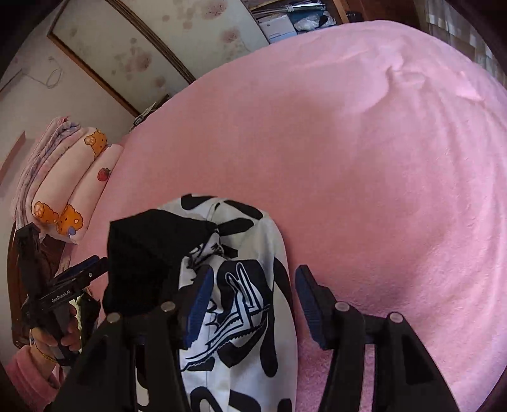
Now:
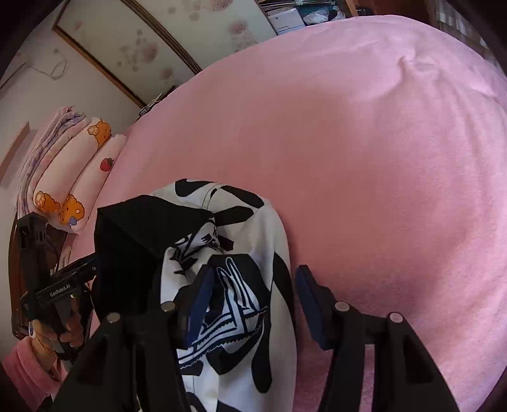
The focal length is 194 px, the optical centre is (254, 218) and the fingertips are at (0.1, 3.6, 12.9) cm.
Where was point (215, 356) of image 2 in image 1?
[225, 351]
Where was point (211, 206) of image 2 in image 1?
[215, 218]
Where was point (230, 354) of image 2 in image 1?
[238, 348]
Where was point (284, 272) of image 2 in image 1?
[284, 273]
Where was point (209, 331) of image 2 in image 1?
[221, 329]
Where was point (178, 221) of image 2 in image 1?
[186, 232]
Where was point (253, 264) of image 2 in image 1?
[259, 268]
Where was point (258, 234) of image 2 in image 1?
[261, 242]
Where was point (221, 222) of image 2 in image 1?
[224, 233]
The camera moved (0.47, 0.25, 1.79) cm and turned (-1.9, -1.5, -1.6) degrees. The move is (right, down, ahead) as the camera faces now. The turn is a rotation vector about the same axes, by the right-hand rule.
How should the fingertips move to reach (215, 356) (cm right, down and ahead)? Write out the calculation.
Match in image 1: (225, 351)
Lens distortion: too large to triangulate
Depth ≈ 11.0 cm
Right of the camera ≈ -2.7 cm
Down from the camera ≈ 9.8 cm
From the fingertips = (right, down, depth) - fingertips = (-2.7, 9.8, 11.0) - (0.1, 3.6, 12.9) = (-2.8, 6.2, -1.9) cm
Between the fingers? no
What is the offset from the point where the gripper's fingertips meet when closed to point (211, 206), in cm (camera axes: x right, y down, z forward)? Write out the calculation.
Match in image 1: (215, 218)
Lens distortion: small
Without the rotation = (215, 218) rotated by (1.9, 1.5, 1.6) degrees = (220, 211)
Shift in x = 220 - 211 = 9 px, too small to triangulate
Depth ≈ 16.9 cm
Right of the camera = (x - centre x) * depth / focal length = (211 - 254) * 16.9 / 194 = -3.7 cm
Down from the camera = (y - centre y) * depth / focal length = (206 - 218) * 16.9 / 194 = -1.0 cm
From the fingertips = (right, down, depth) - fingertips = (-3.7, -1.0, 16.9) - (0.1, 3.6, 12.9) = (-3.8, -4.6, 4.0) cm
Between the fingers? no
